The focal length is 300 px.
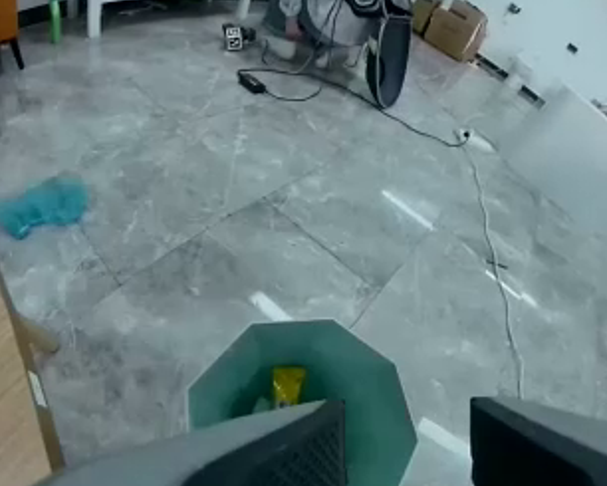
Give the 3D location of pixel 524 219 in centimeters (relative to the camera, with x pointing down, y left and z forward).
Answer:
(-12.1, -100.1, 112.4)

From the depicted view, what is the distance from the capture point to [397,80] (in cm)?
137.3

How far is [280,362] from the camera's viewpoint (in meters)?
0.415

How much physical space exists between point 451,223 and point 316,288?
22.81 inches

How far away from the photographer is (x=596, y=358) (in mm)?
694

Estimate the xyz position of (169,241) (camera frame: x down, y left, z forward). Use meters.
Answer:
(-0.005, 0.305, 0.702)

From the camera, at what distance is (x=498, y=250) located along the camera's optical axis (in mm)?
934

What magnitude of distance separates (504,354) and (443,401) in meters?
0.267

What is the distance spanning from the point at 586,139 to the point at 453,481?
1.688m

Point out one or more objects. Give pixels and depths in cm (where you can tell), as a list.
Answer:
- rag (42, 209)
- trash bin (227, 387): 34.8 cm

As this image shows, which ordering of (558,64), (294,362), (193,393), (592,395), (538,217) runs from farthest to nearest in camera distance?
(558,64) → (538,217) → (592,395) → (294,362) → (193,393)

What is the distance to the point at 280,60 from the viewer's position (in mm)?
1469

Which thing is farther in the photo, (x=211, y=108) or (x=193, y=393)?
(x=211, y=108)

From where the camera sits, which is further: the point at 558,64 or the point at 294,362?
the point at 558,64

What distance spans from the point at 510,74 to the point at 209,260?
5093mm

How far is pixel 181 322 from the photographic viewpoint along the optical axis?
59.6 centimetres

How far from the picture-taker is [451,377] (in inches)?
23.86

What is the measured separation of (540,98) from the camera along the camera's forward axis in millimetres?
3553
